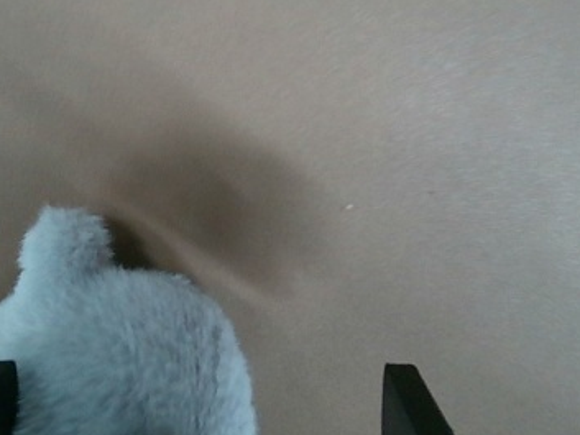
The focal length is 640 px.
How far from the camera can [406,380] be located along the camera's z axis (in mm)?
146

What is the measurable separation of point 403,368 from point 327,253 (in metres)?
0.049

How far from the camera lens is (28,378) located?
14.5 centimetres

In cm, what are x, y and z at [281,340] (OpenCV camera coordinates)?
(-0.3, 3.8, 20.0)

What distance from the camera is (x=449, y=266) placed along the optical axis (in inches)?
7.78

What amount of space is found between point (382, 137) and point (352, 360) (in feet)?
0.235

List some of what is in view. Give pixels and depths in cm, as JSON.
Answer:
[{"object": "grey plush", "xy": [122, 419], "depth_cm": 14.3}]

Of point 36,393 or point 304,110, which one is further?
point 304,110

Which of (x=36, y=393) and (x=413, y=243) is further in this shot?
(x=413, y=243)

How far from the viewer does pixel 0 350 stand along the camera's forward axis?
0.488 ft

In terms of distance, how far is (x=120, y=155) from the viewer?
6.87 inches

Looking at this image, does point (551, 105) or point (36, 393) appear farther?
point (551, 105)

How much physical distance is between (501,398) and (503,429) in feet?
0.040

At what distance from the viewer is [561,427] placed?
0.222m

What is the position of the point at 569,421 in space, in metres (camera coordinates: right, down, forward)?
(0.091, 0.066, 0.222)

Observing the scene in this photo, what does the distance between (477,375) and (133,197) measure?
12.2cm

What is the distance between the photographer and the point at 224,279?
19.1 centimetres

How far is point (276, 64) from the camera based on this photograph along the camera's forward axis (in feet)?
0.560
